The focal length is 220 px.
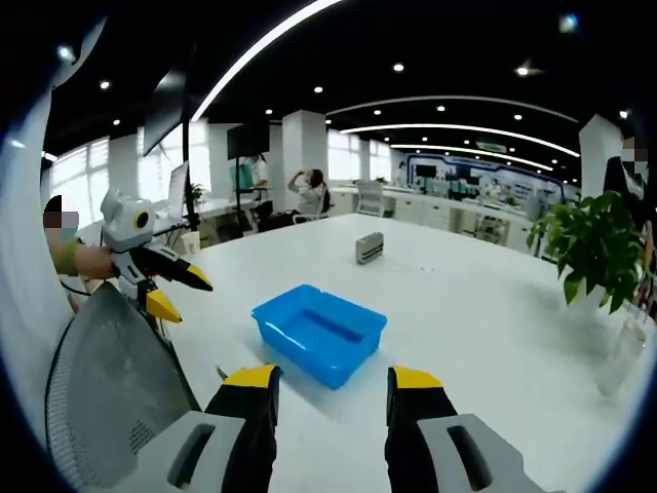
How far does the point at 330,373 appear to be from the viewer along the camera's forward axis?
223mm

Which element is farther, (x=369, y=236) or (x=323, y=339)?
(x=369, y=236)

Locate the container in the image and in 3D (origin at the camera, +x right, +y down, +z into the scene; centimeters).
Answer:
(319,330), at (-1.8, 10.9, 34.0)

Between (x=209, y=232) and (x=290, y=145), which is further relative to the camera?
(x=290, y=145)

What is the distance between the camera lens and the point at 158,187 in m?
2.800

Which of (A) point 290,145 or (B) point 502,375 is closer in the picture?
(B) point 502,375

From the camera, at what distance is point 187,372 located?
9.18 inches

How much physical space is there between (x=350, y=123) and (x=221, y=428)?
18.931 feet

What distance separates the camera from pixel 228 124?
344.1cm

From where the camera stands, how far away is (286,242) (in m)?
0.787

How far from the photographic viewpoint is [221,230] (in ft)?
8.470

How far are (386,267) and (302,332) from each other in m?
0.330

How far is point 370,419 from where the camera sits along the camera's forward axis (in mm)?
194

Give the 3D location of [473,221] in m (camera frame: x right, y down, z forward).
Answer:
(2.677, -0.782, 3.396)

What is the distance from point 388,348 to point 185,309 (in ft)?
1.313

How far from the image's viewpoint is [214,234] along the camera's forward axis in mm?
2620

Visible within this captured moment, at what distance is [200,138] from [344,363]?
463.3 cm

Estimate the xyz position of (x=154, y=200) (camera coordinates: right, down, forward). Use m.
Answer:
(-3.152, -1.111, 2.811)
